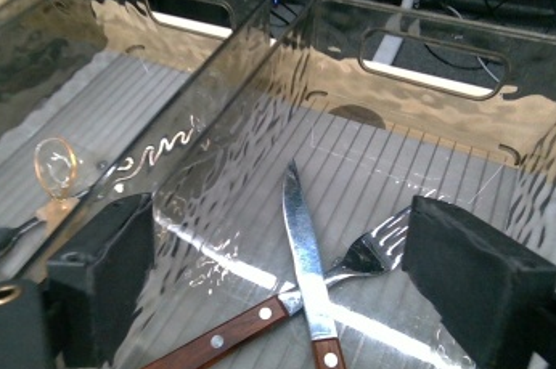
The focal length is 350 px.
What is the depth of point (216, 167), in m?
0.185
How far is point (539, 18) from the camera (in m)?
1.368
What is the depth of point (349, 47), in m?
0.232
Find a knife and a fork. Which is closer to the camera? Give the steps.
Knife: at (320, 344), depth ≈ 16.5 cm
Fork: at (373, 255), depth ≈ 19.3 cm
Depths: 16.5 < 19.3
Closer: knife
